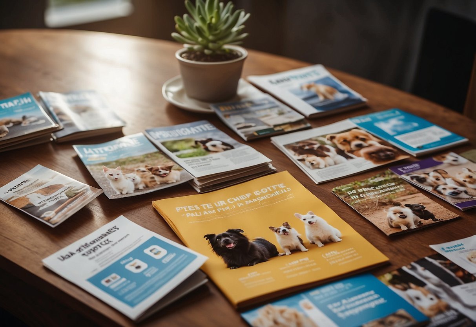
[request] In terms of depth, which comes first from the camera: the brochure with dog group photo at pixel (266, 237) or the blue brochure at pixel (408, 131)?
A: the brochure with dog group photo
B: the blue brochure
[reply] A
